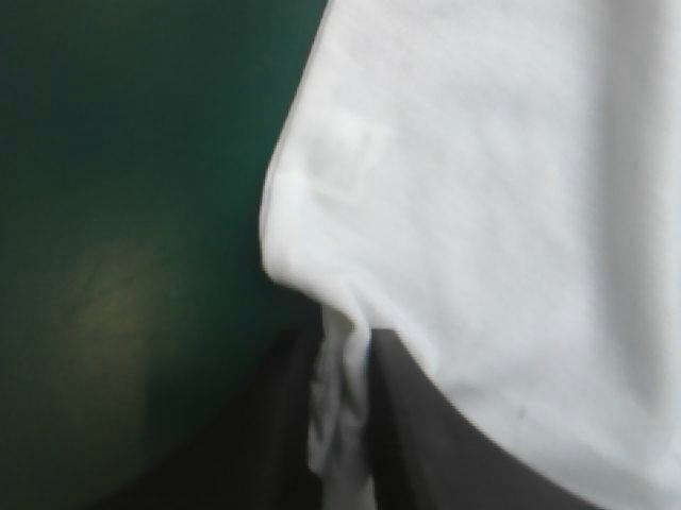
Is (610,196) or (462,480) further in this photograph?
(610,196)

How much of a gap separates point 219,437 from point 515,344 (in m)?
0.078

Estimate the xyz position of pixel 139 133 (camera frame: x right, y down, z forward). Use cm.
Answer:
(-4.3, -2.1, 11.5)

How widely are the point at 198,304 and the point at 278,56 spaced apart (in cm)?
5.7

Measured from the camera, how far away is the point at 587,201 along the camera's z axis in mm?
132

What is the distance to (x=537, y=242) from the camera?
0.131 m

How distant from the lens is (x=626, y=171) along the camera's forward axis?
0.132 metres

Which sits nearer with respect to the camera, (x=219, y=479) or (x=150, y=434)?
(x=219, y=479)

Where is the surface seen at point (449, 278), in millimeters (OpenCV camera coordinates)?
(27, 12, 125)

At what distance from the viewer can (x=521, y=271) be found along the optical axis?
0.129 m

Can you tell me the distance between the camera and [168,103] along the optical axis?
0.378 ft

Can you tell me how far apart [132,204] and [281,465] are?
68 mm

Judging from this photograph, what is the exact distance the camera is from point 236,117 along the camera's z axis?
4.55 inches

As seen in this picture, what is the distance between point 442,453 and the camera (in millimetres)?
71

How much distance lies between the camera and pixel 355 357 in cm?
11.4

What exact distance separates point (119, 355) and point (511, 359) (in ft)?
0.293

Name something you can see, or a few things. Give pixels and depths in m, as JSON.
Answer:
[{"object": "T-shirt", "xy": [510, 213], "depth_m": 0.130}]
